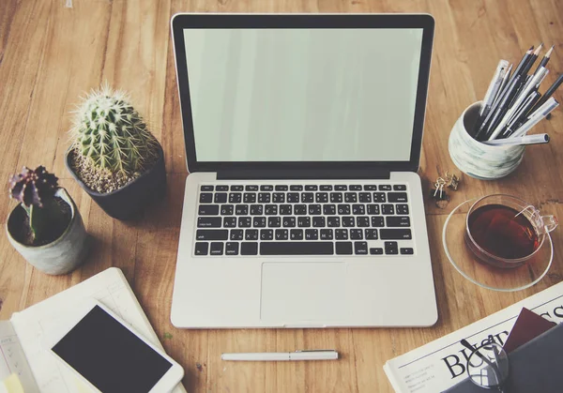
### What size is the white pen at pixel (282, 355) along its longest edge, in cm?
13.6cm

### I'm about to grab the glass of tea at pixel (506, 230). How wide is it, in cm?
11.0cm

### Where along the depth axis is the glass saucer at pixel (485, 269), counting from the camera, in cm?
103.2cm

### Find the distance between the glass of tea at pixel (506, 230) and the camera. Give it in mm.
1036mm

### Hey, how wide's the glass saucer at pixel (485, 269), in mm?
132mm

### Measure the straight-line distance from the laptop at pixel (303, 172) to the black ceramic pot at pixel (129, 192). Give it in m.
0.220m

